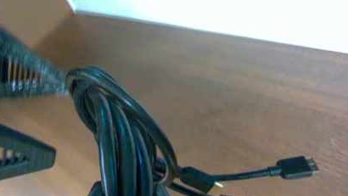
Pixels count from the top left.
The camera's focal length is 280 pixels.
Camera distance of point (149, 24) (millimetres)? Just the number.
813

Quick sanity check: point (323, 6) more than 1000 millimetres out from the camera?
No

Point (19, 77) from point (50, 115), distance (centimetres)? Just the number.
48.4

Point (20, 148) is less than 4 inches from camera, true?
No

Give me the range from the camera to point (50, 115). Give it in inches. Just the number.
26.3

